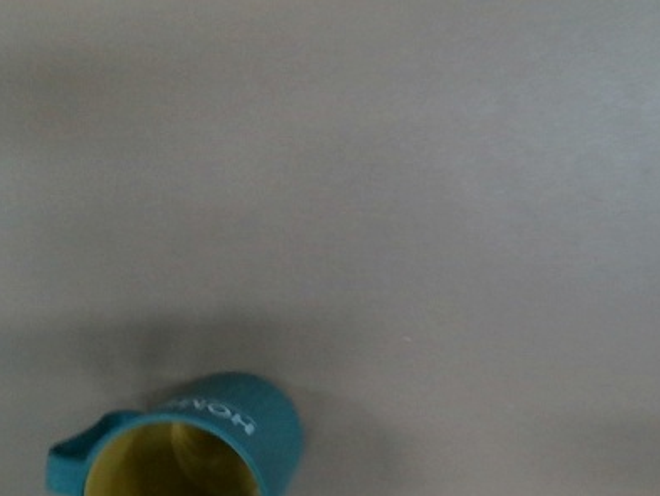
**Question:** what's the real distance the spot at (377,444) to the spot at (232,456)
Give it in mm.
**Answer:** 76

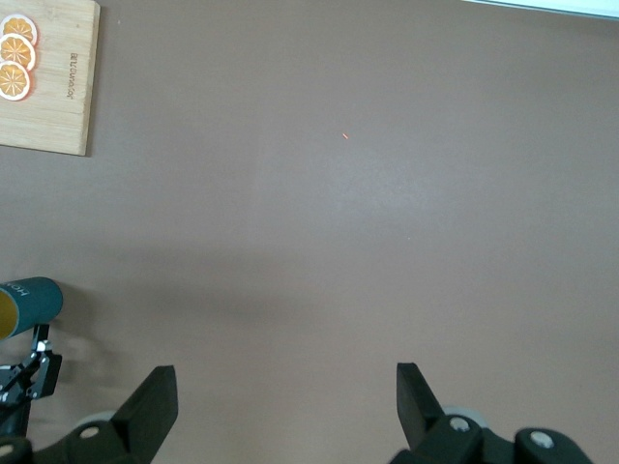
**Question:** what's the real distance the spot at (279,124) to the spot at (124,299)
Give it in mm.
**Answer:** 378

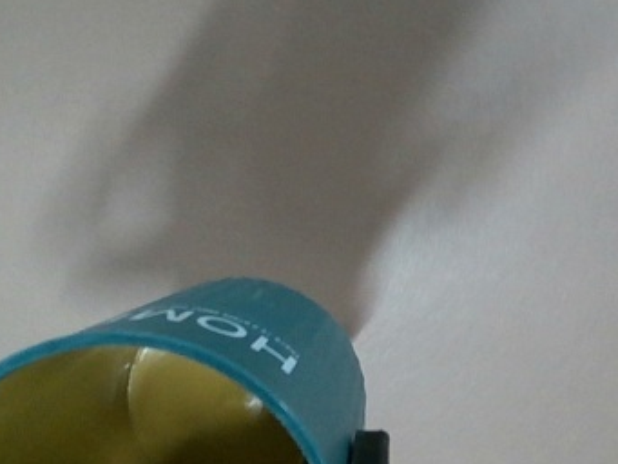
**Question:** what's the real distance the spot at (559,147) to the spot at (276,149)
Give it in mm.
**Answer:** 96

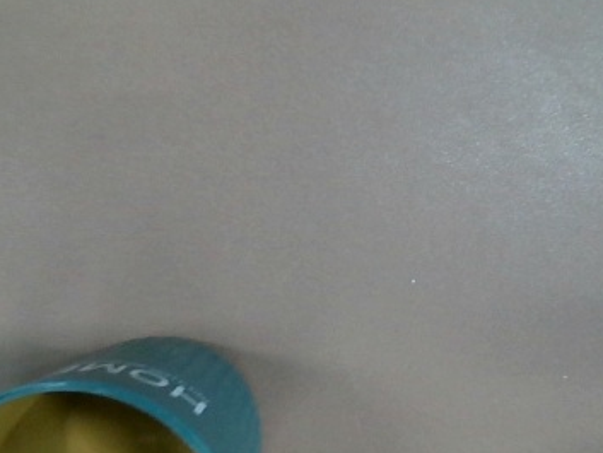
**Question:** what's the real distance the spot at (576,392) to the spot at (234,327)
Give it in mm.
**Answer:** 124

